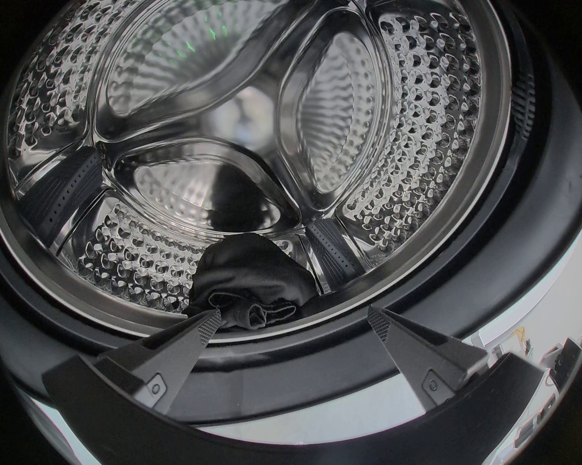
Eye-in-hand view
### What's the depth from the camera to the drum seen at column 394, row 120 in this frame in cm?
21.4 cm.

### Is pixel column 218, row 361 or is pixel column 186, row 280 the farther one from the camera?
Pixel column 186, row 280.

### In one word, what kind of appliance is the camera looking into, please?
Washer

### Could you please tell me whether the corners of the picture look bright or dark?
The corners of the picture look dark, especially along the top.

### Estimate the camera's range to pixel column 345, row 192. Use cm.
33.9 cm.

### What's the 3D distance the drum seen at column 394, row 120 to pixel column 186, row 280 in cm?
47.2 cm.

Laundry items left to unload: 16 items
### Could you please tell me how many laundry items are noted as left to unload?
There are 16 items left to unload.

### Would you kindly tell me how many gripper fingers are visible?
Two gripper fingers are visible.

